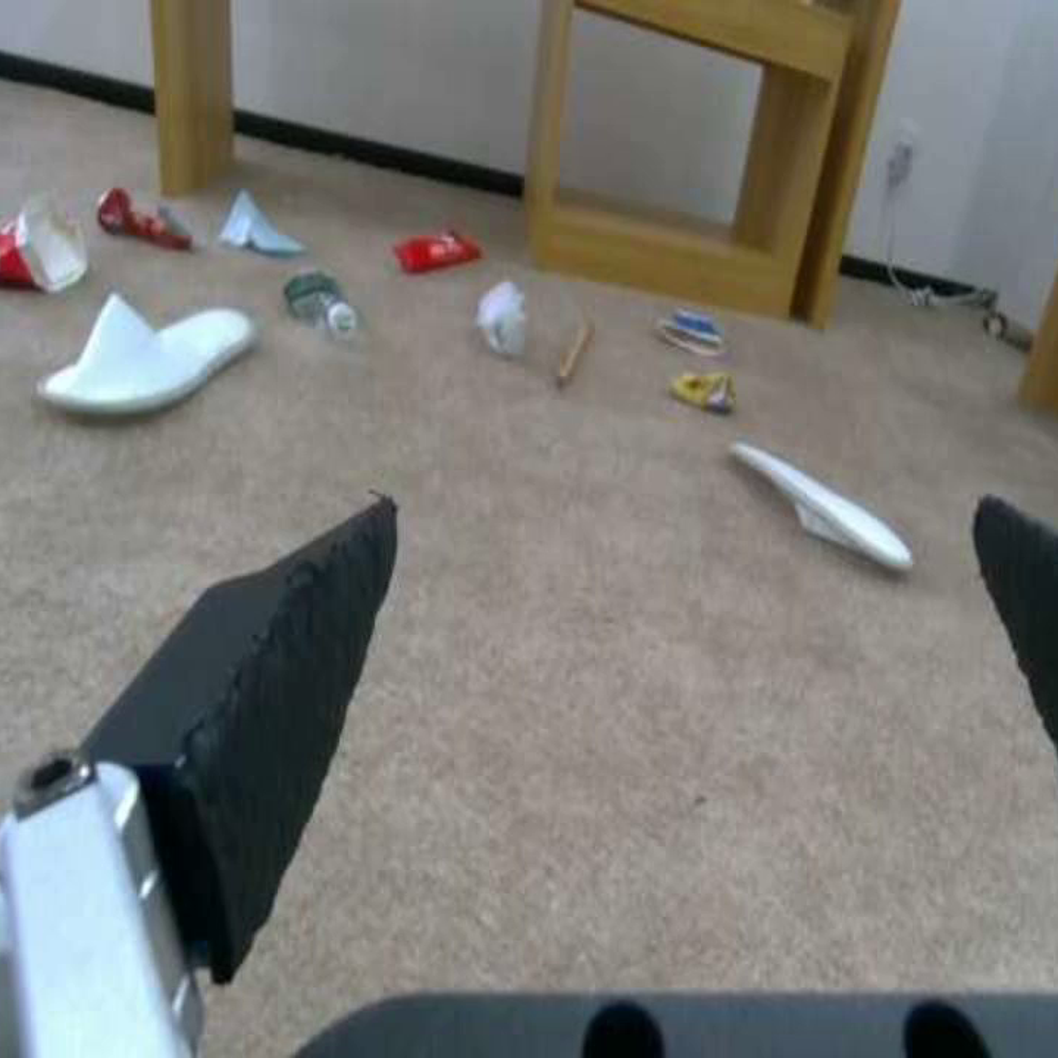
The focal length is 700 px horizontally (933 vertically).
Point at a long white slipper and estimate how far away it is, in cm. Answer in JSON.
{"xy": [822, 509], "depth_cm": 82.2}
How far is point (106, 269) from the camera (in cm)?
95.3
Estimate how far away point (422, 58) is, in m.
1.85
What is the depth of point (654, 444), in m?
0.93
